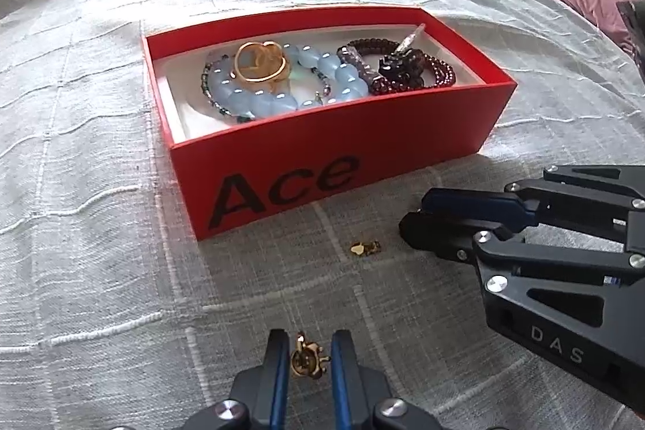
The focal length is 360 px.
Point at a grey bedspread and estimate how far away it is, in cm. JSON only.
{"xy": [35, 236], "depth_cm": 14.1}
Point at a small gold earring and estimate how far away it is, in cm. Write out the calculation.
Position in the image: (307, 357)
Endpoints: (305, 377), (314, 341)
Apparent size = sqrt((314 - 305)**2 + (377 - 341)**2) = 37 px
Physical size ~ 1.3 cm
Distance from the camera = focal length * physical size / apparent size = 360 * 1.3 / 37 = 12.6 cm
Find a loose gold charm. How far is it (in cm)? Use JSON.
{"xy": [365, 247], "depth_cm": 15.7}
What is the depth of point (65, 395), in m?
0.112
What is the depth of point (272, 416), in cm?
7.6
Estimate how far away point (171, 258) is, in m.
0.145
